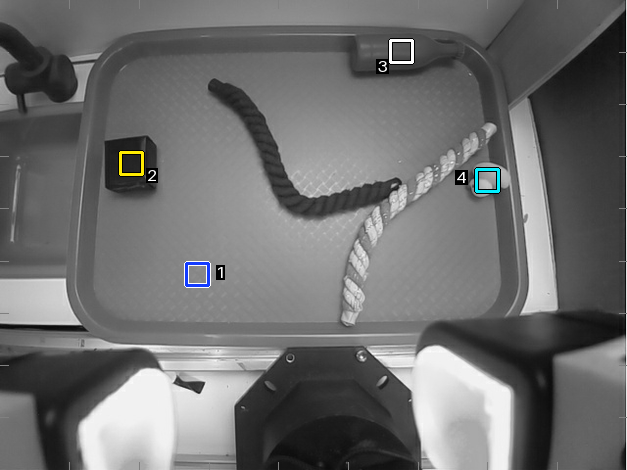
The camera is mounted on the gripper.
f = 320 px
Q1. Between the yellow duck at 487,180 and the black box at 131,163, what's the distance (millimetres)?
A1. 317 mm.

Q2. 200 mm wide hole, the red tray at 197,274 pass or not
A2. No.

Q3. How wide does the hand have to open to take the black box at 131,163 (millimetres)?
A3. 43 mm.

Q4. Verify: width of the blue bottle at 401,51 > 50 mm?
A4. No.

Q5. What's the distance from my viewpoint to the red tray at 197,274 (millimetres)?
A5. 289 mm.

